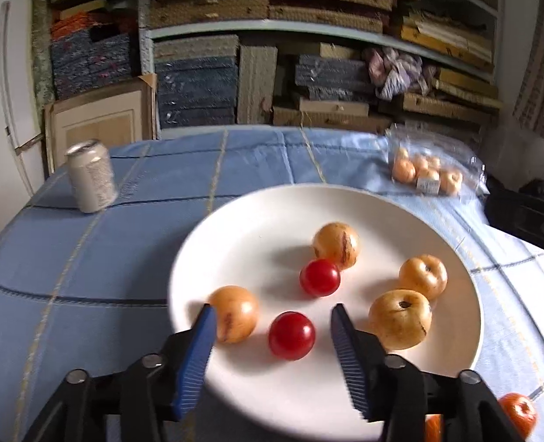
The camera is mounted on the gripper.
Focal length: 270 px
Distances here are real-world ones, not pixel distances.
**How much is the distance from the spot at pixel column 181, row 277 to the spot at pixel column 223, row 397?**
The distance is about 9.7 centimetres.

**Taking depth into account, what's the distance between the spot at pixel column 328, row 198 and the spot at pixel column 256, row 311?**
It comes to 16.7 centimetres.

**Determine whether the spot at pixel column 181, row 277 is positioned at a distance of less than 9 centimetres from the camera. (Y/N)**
N

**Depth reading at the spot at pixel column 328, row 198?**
Depth: 29.7 centimetres.

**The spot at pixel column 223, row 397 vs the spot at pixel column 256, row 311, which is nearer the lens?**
Should be the spot at pixel column 223, row 397.

